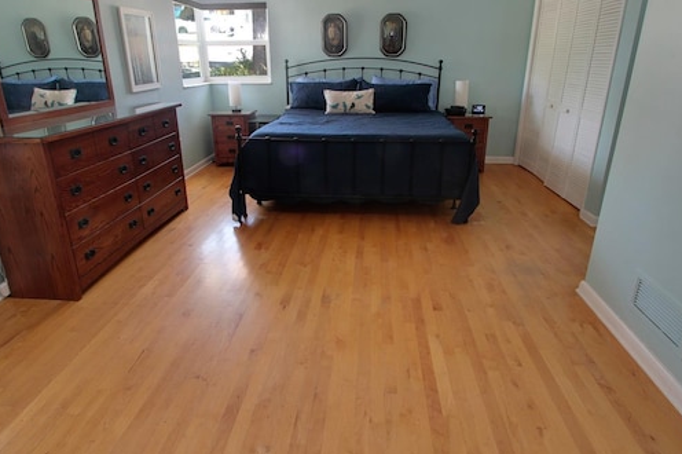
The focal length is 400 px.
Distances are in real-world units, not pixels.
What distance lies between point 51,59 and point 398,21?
3.67 meters

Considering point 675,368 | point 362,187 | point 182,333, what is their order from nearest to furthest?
point 675,368 → point 182,333 → point 362,187

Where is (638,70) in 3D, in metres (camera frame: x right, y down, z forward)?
(1.45, -0.76, 1.91)

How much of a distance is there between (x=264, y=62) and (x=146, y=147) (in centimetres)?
277

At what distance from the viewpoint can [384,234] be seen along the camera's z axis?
3239 mm

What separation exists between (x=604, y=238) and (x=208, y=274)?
2380mm

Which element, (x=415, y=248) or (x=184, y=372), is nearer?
(x=184, y=372)

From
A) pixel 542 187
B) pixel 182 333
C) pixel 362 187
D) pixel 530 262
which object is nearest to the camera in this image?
pixel 182 333

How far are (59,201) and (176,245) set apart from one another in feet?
3.13

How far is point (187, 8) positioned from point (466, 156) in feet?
12.4

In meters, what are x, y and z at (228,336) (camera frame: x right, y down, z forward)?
(-0.57, 0.55, 2.08)

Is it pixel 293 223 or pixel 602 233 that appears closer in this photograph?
pixel 602 233

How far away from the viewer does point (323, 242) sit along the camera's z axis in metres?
3.10

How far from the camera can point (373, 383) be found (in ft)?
5.85

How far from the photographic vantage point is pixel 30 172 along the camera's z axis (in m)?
2.09

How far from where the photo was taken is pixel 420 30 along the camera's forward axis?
4.81 meters

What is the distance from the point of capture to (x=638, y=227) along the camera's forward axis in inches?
76.2

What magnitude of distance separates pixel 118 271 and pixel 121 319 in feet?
1.93

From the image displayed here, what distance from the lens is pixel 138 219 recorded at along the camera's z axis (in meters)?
2.94

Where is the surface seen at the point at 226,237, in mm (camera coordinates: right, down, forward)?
(-908, 76, 3192)

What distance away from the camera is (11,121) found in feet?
7.45

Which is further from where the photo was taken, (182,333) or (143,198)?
(143,198)

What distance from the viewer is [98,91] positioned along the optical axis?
3.03 meters
